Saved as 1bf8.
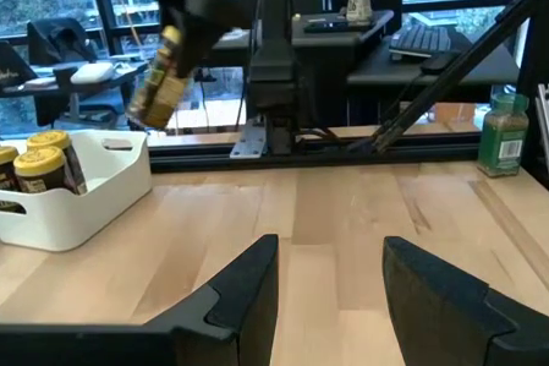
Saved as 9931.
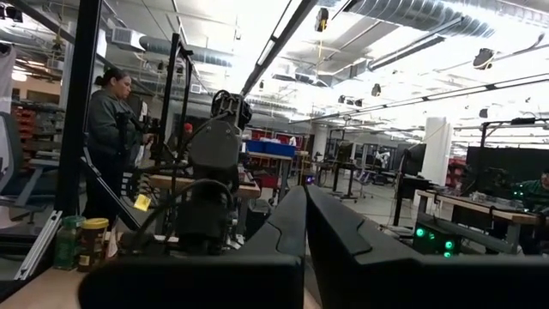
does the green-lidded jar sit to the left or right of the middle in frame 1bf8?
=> right
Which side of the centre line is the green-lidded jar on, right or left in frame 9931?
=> left
